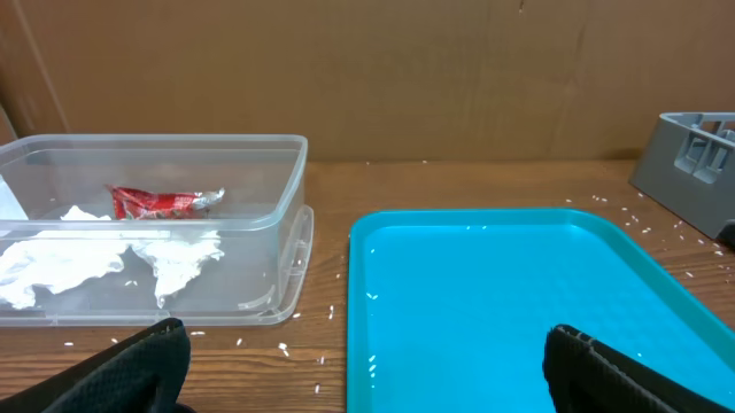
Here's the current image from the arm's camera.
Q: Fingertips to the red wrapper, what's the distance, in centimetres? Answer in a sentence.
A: The straight-line distance between the gripper tips and the red wrapper is 40.2 cm.
